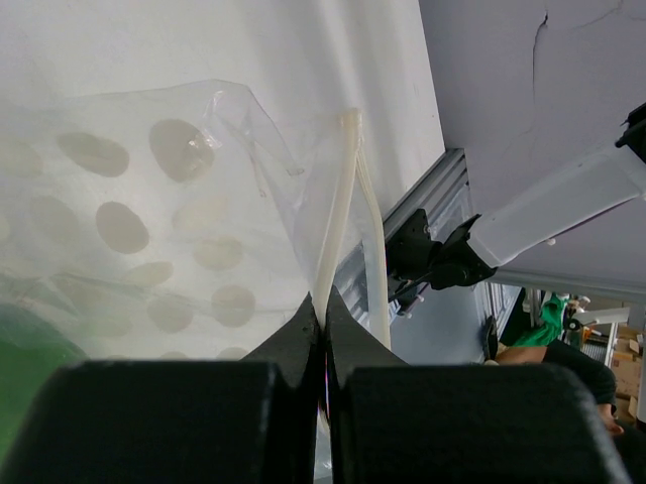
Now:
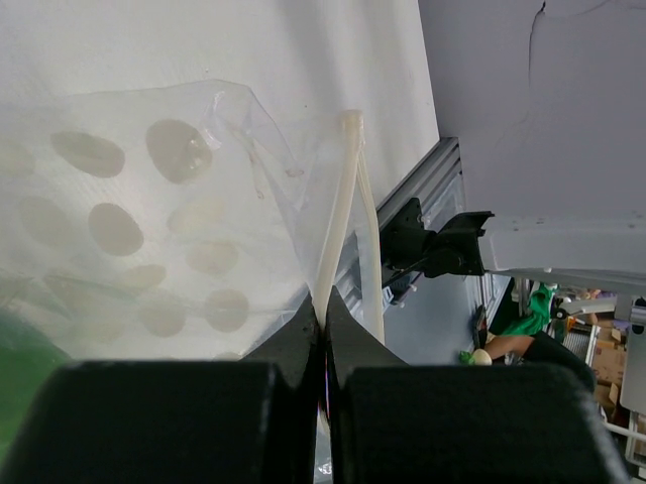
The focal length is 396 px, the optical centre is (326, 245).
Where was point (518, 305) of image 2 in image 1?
[529, 315]
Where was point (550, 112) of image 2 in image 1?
[555, 122]
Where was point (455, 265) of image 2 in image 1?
[461, 276]
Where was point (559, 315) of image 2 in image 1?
[572, 325]
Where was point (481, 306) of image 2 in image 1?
[491, 316]
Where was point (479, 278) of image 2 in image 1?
[489, 289]
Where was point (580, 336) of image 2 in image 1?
[597, 347]
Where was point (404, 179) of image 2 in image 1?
[410, 191]
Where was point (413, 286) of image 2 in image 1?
[420, 297]
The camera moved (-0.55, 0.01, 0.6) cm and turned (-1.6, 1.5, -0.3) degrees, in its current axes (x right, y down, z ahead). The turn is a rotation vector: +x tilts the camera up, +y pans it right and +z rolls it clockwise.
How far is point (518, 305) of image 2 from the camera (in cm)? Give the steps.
Match in image 1: (529, 315)
Lens distortion: small
Corrected for the turn = (529, 315) rotated by (1.6, -1.5, 0.3) degrees = (515, 304)
Disparity in x = 515 - 518 = -3 px, too small to triangulate
Depth by eye ≈ 139.7 cm
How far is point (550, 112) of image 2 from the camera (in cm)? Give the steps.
Match in image 1: (555, 122)
Lens distortion: small
Corrected for the turn = (555, 122) rotated by (1.6, -1.5, 0.3) degrees = (544, 113)
Disparity in x = 544 - 550 = -6 px, too small to triangulate
Depth by eye ≈ 64.9 cm
